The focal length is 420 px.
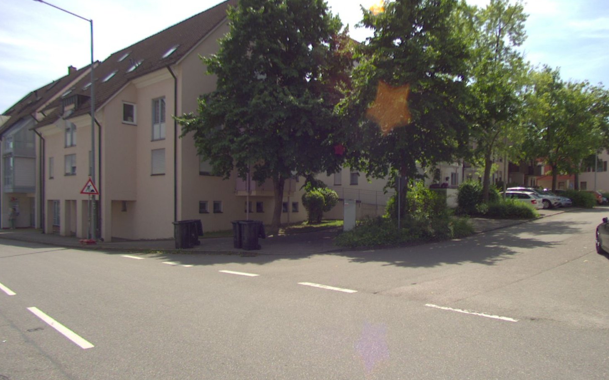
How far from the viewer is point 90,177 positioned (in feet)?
80.6

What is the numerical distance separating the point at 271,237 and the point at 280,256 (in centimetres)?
539

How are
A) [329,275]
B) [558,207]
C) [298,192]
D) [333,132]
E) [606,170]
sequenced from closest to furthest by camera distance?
[329,275]
[333,132]
[298,192]
[558,207]
[606,170]

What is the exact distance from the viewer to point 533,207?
26.2 m

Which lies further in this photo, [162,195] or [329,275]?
[162,195]

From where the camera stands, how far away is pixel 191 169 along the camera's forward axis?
22070 mm

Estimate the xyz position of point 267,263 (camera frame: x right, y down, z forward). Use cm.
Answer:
(-113, 224, 1306)

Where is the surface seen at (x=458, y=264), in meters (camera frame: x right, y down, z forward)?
(4.22, 1.97, 11.06)

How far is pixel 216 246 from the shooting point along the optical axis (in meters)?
17.1

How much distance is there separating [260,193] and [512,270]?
50.8ft

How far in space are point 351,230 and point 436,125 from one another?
5.65 meters

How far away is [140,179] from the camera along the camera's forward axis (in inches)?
956

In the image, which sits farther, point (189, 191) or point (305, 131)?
point (189, 191)

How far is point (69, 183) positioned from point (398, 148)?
20.2 meters

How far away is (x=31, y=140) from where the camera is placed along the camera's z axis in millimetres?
36355

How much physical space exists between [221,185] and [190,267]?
1158 centimetres

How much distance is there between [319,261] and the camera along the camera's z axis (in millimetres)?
12564

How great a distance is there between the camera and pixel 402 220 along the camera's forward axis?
17.1 m

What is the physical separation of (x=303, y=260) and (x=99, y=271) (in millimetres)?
5654

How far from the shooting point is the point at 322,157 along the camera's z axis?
18.3 metres

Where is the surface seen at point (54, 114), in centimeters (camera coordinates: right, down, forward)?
(-1697, -500, 2989)

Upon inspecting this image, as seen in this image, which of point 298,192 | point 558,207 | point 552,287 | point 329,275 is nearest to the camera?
point 552,287

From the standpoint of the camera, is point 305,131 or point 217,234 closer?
point 305,131
